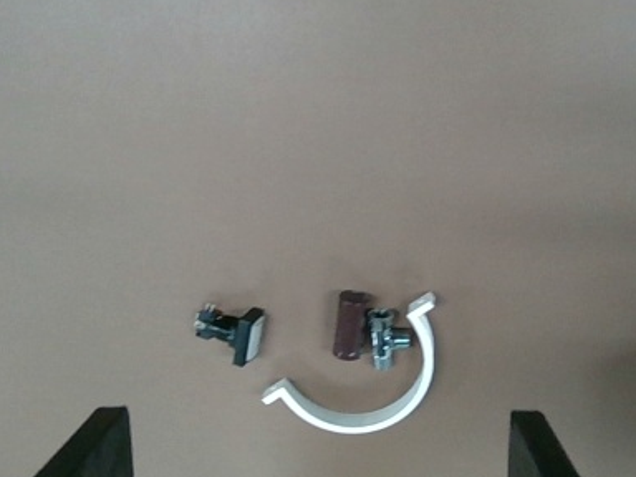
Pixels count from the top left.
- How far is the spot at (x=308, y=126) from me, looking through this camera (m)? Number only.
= 0.583
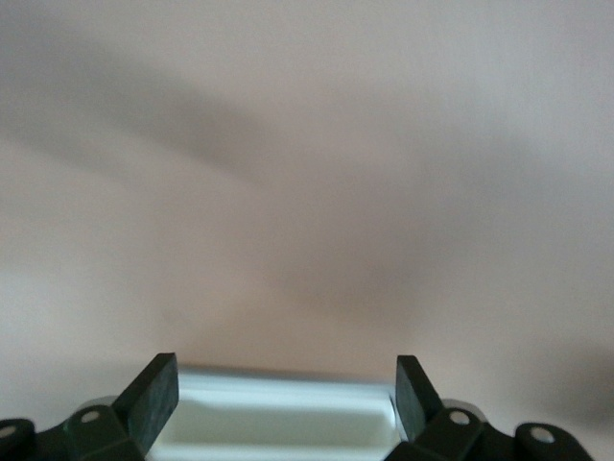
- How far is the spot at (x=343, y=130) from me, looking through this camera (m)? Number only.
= 0.275
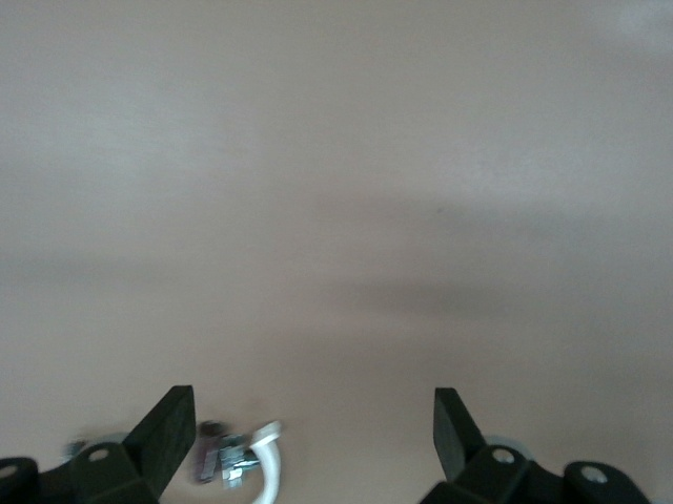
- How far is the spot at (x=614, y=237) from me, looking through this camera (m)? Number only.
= 0.468
